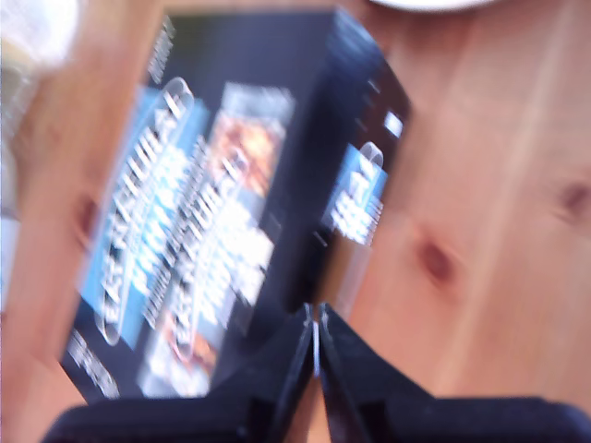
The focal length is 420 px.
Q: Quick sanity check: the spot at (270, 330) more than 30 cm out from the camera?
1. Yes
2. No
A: 2
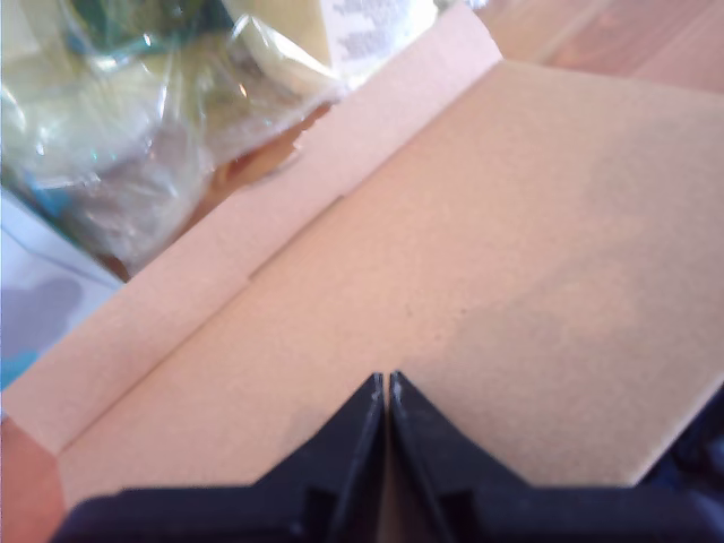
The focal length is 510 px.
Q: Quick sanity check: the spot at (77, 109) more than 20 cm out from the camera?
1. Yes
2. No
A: 1
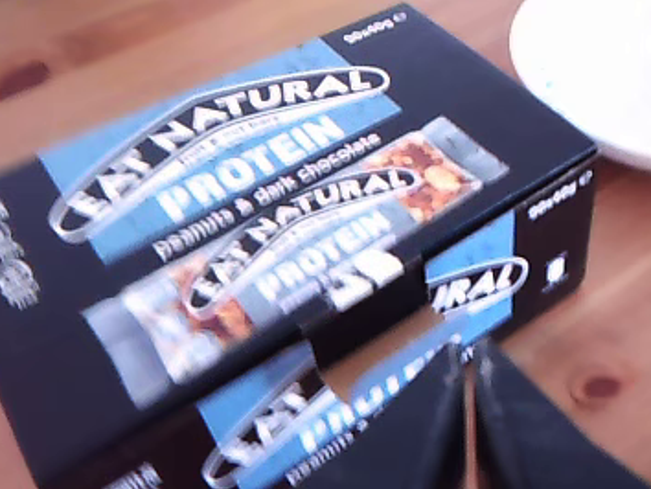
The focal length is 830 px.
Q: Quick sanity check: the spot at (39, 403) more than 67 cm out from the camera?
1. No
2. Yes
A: 1
